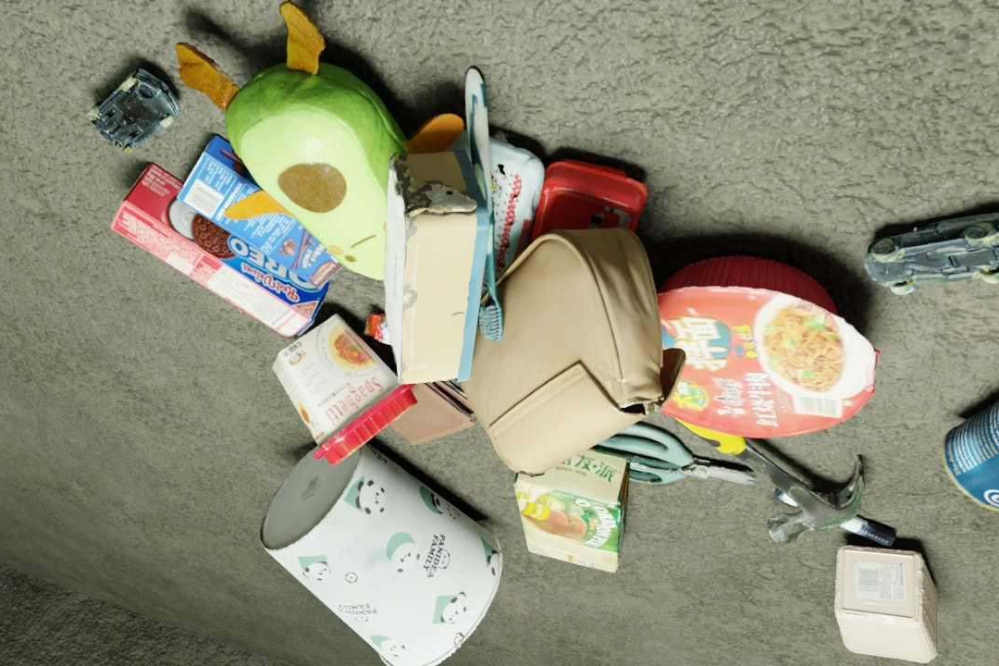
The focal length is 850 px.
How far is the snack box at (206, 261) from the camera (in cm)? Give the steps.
Opposite edges: (127, 194), (315, 318)
Actual size ~ 21.8 cm
Apparent size = sqrt((315 - 127)**2 + (318 - 194)**2) = 225 px
Depth = focal length * actual size / apparent size = 850 * 21.8 / 225 = 82.4 cm
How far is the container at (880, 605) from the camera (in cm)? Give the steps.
Opposite edges: (885, 549), (885, 657)
Actual size ~ 11.4 cm
Apparent size = 657 - 549 = 108 px
Depth = focal length * actual size / apparent size = 850 * 11.4 / 108 = 89.7 cm
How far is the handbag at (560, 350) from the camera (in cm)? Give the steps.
Opposite edges: (464, 391), (656, 291)
Actual size ~ 16.1 cm
Apparent size = sqrt((656 - 464)**2 + (391 - 291)**2) = 216 px
Depth = focal length * actual size / apparent size = 850 * 16.1 / 216 = 63.4 cm
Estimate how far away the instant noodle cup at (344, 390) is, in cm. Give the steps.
Opposite edges: (299, 338), (373, 437)
Actual size ~ 12.8 cm
Apparent size = sqrt((373 - 299)**2 + (437 - 338)**2) = 124 px
Depth = focal length * actual size / apparent size = 850 * 12.8 / 124 = 87.7 cm
